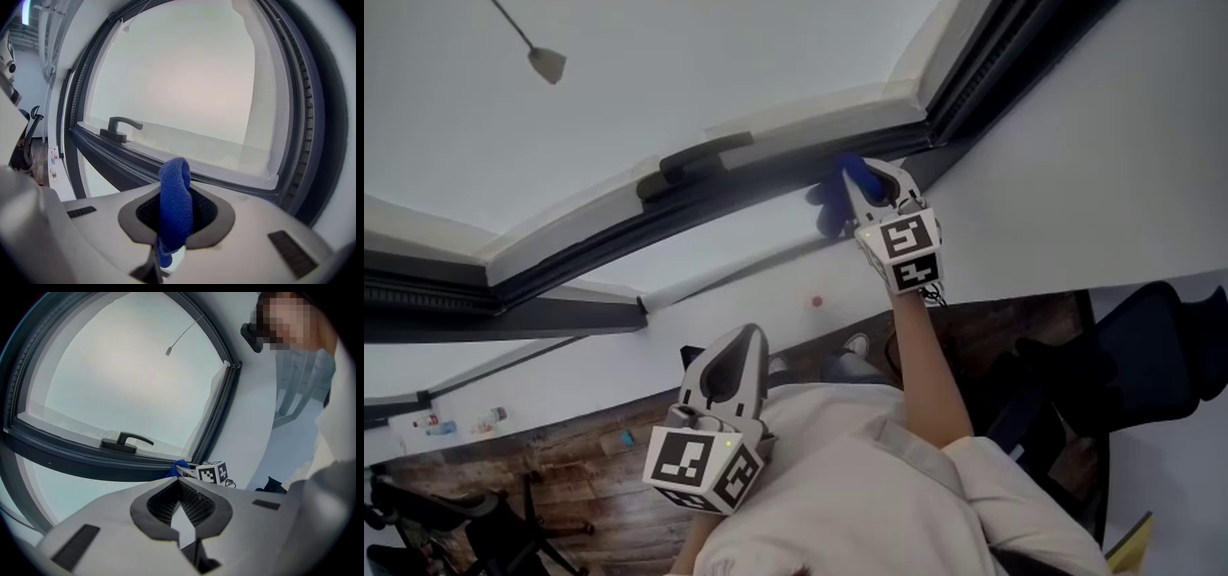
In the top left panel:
What's the camera's distance to the point at (x=200, y=59)? Measure in metres.
Answer:
0.149
What's the camera's distance to the point at (x=250, y=84)? Measure in metres.
Answer:
0.121
What's the camera's distance to the point at (x=225, y=66)? Measure in metres.
Answer:
0.133
